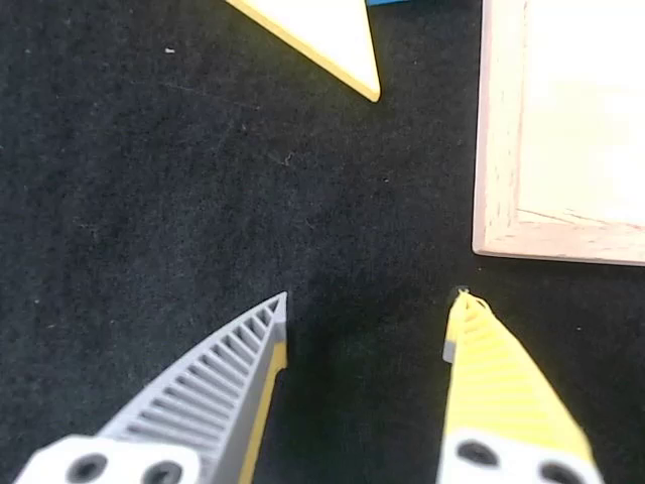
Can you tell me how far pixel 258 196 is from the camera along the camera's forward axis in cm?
13.9

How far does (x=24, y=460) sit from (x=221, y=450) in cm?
9.2

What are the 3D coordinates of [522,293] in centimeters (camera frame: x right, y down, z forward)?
(6.2, 1.7, 13.6)

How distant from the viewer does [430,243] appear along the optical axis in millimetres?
137

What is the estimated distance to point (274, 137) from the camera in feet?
0.460

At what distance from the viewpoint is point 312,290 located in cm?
13.6

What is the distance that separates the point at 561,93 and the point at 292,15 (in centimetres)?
8.5

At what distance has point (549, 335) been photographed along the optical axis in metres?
0.135

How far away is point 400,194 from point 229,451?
0.088m

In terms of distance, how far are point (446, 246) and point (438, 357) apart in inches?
1.28

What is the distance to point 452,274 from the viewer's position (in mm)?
136

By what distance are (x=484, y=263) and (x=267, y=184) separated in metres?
0.069

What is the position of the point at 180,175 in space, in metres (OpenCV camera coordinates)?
(-0.040, -0.018, 0.139)

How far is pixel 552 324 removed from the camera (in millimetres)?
135

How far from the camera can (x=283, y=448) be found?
5.18 inches

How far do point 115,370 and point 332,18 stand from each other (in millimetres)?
122

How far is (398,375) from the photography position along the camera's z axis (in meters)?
0.134

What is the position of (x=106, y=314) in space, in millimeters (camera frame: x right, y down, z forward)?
(-60, 23, 135)
